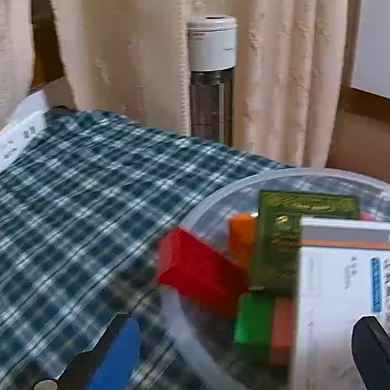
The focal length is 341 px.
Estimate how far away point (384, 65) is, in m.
2.133
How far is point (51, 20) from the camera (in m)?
0.401
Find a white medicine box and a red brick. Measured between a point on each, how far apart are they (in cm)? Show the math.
White medicine box: pixel (353, 290), depth ≈ 16.2 cm
Red brick: pixel (196, 268), depth ≈ 19.2 cm
Difference across the image ≈ 8.2 cm
Depth difference = 19.2 - 16.2 = 3.0 cm
Total distance = sqrt(difference across the image^2 + depth difference^2) = sqrt(8.2^2 + 3.0^2) = 8.7 cm
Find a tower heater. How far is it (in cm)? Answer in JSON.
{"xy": [213, 75], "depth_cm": 60.1}
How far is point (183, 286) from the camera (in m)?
0.192
